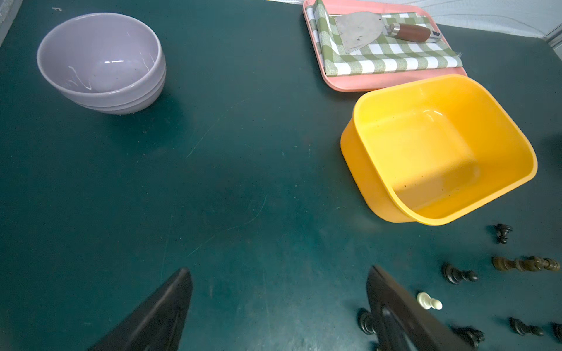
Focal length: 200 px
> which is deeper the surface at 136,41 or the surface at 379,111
The surface at 379,111.
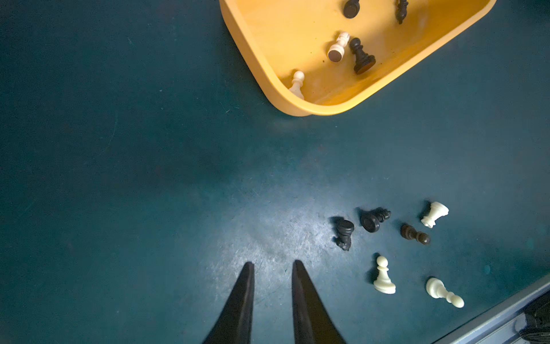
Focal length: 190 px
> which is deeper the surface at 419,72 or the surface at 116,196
The surface at 419,72.
